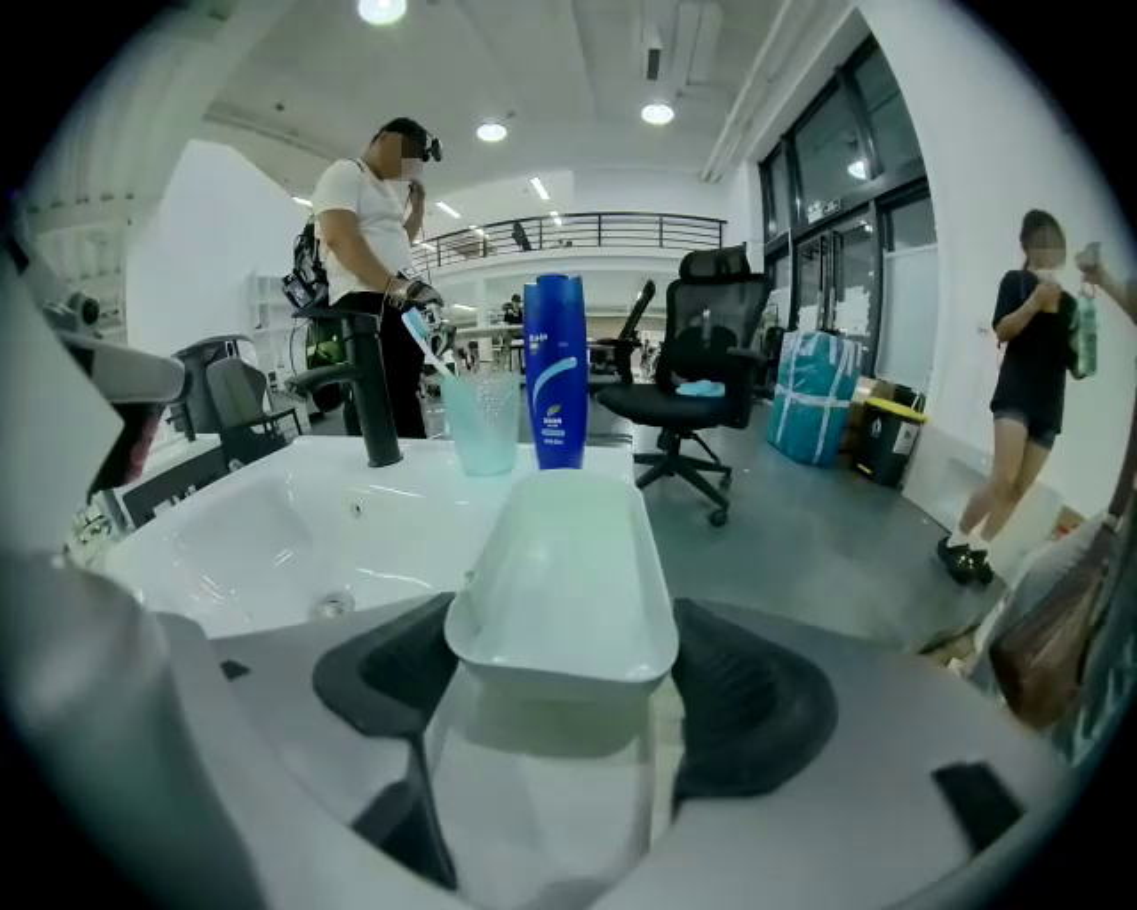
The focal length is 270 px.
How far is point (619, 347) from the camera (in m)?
1.155
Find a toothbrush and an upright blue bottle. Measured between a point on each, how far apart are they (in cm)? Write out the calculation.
Toothbrush: pixel (418, 327), depth ≈ 22.3 cm
Upright blue bottle: pixel (556, 374), depth ≈ 21.3 cm
Offset across the image ≈ 14.8 cm
Depth offset = 22.3 - 21.3 = 1.0 cm
Straight-line distance = √(offset across the image² + depth offset²) = √(14.8² + 1.0²) = 14.8 cm
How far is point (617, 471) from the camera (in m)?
0.269
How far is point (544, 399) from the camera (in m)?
0.224
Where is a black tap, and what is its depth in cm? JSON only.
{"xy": [372, 400], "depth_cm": 26.2}
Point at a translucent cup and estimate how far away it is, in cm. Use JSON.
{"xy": [480, 425], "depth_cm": 23.4}
